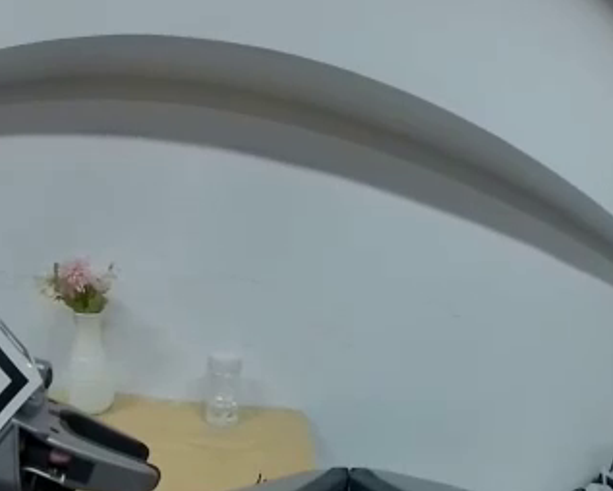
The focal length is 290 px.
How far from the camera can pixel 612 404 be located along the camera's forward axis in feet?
2.538

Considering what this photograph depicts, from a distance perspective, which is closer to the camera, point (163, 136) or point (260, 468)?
point (260, 468)

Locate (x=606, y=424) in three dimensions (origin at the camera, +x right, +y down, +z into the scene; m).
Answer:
(1.420, 0.748, 0.759)

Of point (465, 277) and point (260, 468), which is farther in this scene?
point (465, 277)

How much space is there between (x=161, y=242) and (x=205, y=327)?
0.210m

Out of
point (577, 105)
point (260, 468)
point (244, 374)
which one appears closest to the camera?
point (260, 468)

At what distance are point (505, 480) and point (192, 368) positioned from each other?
1124mm

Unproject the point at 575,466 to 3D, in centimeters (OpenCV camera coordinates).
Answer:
(120.4, 91.7, 70.7)

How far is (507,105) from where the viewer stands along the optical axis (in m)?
0.624

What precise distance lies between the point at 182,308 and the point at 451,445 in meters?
0.840

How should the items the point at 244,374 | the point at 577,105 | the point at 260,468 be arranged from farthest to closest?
1. the point at 577,105
2. the point at 244,374
3. the point at 260,468

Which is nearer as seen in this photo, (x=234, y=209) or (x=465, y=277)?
(x=234, y=209)

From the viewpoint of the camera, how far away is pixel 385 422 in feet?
2.119

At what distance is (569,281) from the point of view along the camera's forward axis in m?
0.790

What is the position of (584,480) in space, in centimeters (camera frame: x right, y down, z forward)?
(135.3, 105.4, 70.6)

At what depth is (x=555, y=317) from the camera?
0.764 metres

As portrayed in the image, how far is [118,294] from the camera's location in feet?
2.002

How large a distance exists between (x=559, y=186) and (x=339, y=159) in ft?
2.049

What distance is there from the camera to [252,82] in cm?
66.2

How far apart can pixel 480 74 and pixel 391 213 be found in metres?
0.412

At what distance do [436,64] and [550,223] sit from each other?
0.638 meters

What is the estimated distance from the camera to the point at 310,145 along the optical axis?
2.329ft

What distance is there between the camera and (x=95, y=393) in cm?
47.2
